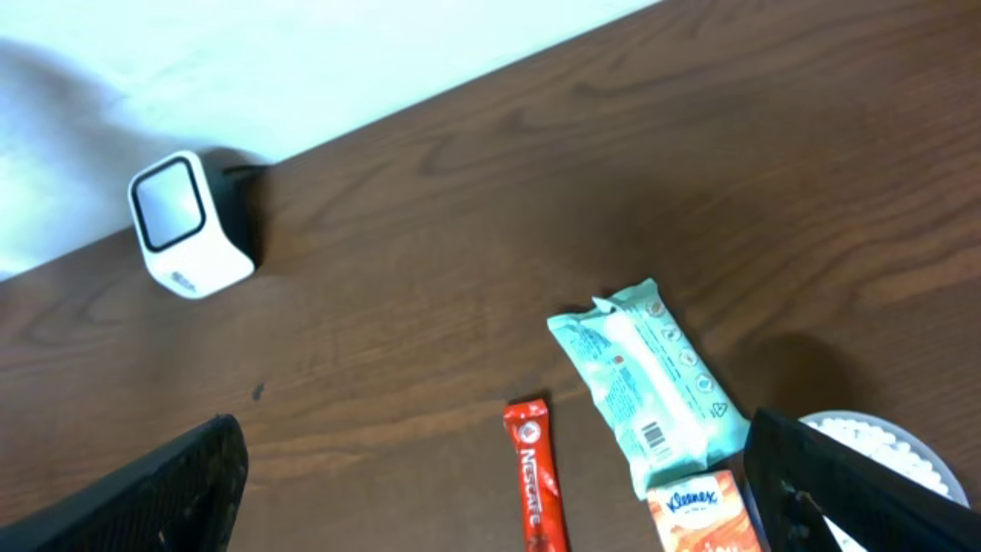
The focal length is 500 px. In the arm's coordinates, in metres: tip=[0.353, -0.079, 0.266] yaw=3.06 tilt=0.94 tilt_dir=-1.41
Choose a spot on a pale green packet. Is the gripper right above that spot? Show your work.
Pale green packet: pixel (679, 427)
Where the gripper would land: (617, 507)
Error right in the image ≈ 0.046 m
Error up in the image ≈ 0.046 m
Image right, in the arm's axes = (cos(yaw), sin(yaw)) = (cos(3.06), sin(3.06)) = (-0.997, 0.082)
Image up, in the arm's axes = (-sin(yaw), cos(yaw)) = (-0.082, -0.997)
Move = error right * image right + error up * image up = 0.046 * (-0.997, 0.082) + 0.046 * (-0.082, -0.997) = (-0.050, -0.042) m
Goal = tip + move = (0.353, -0.079) + (-0.050, -0.042) = (0.303, -0.121) m
Distance to move = sqrt((-0.050)^2 + (-0.042)^2) = 0.065 m
Lined up (within 0.02 m)? 0.065 >= 0.02, so no
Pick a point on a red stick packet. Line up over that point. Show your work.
Red stick packet: pixel (526, 414)
Where the gripper would land: (617, 507)
Error right in the image ≈ -0.057 m
Error up in the image ≈ 0.062 m
Image right, in the arm's axes = (cos(yaw), sin(yaw)) = (cos(3.06), sin(3.06)) = (-0.997, 0.082)
Image up, in the arm's axes = (-sin(yaw), cos(yaw)) = (-0.082, -0.997)
Move = error right * image right + error up * image up = -0.057 * (-0.997, 0.082) + 0.062 * (-0.082, -0.997) = (0.052, -0.066) m
Goal = tip + move = (0.353, -0.079) + (0.052, -0.066) = (0.405, -0.145) m
Distance to move = sqrt(0.052^2 + (-0.066)^2) = 0.084 m
Already lined up (within 0.02 m)? 0.084 >= 0.02, so no
